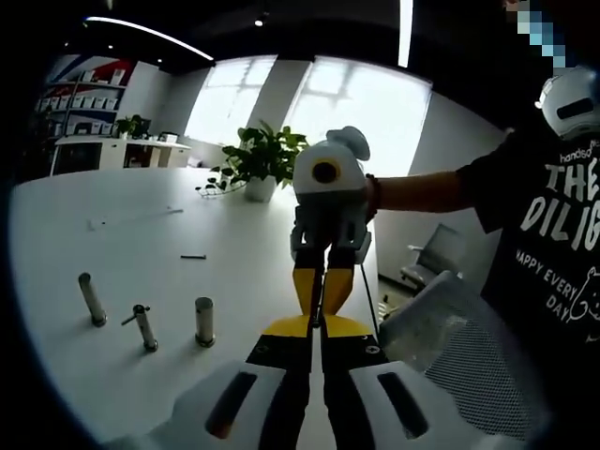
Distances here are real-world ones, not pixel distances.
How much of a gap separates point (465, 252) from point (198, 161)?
187.89 inches

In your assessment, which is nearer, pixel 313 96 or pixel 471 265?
pixel 471 265

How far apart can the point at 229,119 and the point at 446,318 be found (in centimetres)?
390.5

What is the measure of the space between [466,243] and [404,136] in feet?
5.299

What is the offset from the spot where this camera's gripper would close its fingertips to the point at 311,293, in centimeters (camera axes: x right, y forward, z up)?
(-0.4, 3.6, 0.7)

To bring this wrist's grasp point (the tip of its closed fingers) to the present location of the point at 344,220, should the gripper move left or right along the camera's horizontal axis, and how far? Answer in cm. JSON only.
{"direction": "right", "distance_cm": 3.0}

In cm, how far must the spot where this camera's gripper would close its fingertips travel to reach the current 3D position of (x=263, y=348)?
5.1

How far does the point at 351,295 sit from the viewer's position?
405 mm

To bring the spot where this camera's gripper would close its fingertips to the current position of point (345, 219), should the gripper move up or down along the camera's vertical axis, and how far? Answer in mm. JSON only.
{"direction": "up", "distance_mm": 67}

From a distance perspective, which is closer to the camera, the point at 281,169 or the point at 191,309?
the point at 191,309

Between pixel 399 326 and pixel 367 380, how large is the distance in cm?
30.5

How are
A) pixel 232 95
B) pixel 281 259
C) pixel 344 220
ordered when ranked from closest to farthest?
pixel 344 220, pixel 281 259, pixel 232 95

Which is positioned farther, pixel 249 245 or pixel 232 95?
pixel 232 95

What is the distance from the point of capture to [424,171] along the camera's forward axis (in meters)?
2.106

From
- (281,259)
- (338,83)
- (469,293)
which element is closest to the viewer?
(469,293)

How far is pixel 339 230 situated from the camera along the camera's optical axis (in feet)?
0.644

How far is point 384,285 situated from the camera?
2.351 m

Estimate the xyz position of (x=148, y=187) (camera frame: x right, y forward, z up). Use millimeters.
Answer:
(-601, 534, 152)

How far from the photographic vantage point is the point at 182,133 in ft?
11.156

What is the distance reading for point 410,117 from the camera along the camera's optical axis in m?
2.060

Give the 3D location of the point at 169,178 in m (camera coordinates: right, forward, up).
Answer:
(-0.652, 0.714, 0.228)

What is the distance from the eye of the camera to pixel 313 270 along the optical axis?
0.165 metres

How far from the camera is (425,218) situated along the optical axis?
7.218 ft

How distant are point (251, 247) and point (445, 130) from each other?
270.1 centimetres

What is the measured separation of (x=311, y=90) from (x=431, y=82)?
5.794 feet

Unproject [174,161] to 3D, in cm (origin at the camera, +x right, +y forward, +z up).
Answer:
(-231.7, 263.0, 112.8)

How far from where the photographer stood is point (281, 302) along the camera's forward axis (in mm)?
315
